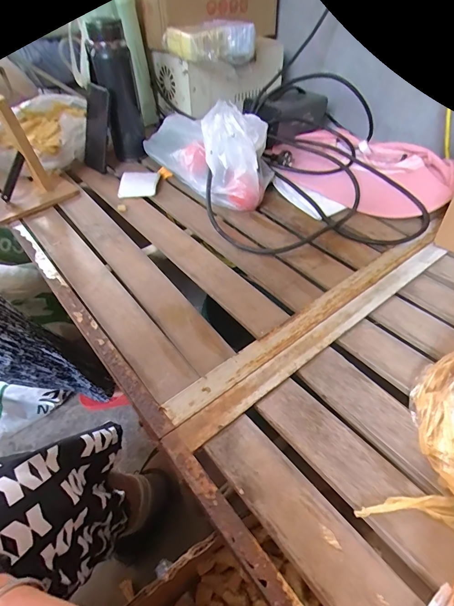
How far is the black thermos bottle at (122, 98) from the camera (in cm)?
78.2
